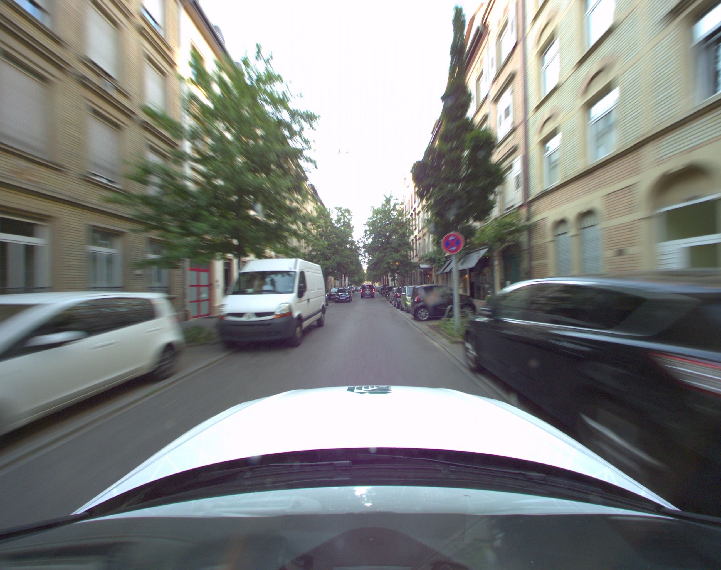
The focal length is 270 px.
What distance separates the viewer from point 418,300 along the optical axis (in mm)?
11284

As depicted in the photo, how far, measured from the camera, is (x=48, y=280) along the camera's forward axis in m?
7.20

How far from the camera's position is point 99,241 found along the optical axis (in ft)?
29.8

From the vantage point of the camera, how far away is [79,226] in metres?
7.82

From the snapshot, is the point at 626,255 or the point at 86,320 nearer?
the point at 86,320

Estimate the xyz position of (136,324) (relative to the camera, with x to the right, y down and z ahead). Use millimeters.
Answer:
(-3525, 627, 4155)

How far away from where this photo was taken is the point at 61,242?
24.1ft

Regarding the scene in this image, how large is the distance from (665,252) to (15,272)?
1722 cm

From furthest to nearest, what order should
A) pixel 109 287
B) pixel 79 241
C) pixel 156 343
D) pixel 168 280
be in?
pixel 168 280, pixel 109 287, pixel 79 241, pixel 156 343

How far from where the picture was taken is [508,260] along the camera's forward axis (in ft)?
42.4

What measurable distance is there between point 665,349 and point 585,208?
8.38m

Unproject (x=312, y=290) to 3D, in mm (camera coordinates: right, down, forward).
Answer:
(-1755, 222, 8977)

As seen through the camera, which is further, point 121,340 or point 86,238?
point 86,238

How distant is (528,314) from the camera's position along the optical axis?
3.18 meters

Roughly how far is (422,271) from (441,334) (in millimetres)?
24709

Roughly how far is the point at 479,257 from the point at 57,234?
16.0m

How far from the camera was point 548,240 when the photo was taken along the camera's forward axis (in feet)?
32.4

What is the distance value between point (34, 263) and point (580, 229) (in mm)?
16389

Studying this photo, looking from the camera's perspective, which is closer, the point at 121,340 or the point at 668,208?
the point at 121,340

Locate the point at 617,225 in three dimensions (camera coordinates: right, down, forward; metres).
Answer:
(6.64, -1.52, 7.10)

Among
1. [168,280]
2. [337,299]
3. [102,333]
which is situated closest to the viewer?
[102,333]

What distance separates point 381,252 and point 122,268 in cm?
2151

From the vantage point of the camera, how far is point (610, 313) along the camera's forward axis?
2173 mm
